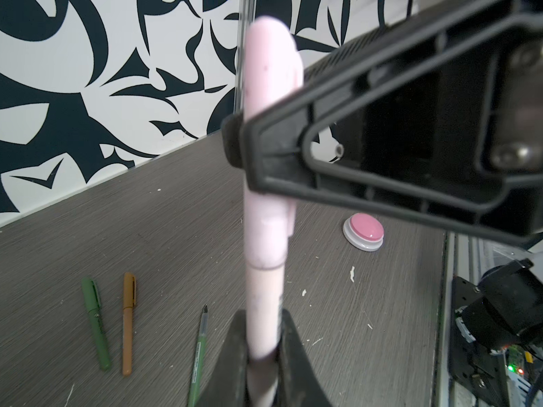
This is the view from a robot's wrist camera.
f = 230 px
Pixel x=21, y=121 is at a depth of 38 centimetres.
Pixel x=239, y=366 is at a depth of 7 centimetres.
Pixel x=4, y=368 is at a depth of 27 centimetres.
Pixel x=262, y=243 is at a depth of 6 centimetres.
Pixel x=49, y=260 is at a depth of 37 centimetres.
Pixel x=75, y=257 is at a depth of 38 centimetres.
